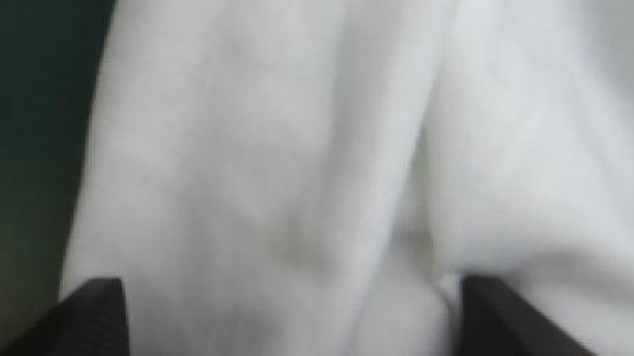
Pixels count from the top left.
Query: Up or down in the image to point at the T-shirt near (310,127)?
Result: up
Query: how far ahead of the gripper tips is the T-shirt near (310,127) along its axis
Result: roughly 0.6 cm
Query: What's the horizontal offset of the T-shirt near (310,127) from the tool tip in this view?
Result: right 0.2 cm
